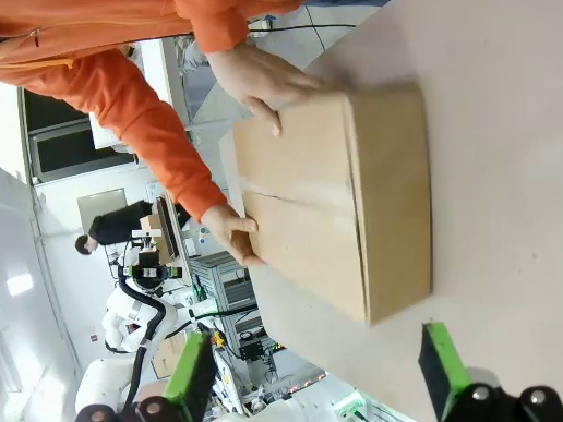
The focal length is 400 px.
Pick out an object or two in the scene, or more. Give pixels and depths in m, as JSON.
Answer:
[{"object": "box", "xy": [337, 201], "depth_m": 0.423}]

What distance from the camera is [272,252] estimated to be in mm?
643

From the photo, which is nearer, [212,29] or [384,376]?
[212,29]

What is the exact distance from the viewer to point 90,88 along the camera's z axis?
0.62m

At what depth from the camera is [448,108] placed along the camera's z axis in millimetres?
378

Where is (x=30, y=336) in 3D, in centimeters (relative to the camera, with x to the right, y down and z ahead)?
(-265.8, 128.0, 339.3)

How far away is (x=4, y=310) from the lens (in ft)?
9.65

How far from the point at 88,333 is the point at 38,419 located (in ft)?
7.48

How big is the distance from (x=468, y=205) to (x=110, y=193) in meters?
5.43

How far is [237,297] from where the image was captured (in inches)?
97.92

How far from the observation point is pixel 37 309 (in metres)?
3.90

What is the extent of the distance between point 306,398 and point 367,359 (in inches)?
15.21

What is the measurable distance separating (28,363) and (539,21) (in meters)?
4.29

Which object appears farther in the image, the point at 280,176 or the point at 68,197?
the point at 68,197

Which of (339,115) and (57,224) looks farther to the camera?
(57,224)

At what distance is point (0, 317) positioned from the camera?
9.167ft

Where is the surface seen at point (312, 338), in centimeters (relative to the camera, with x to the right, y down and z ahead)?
(6.7, 28.2, 83.8)

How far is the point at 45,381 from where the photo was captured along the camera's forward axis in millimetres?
3375
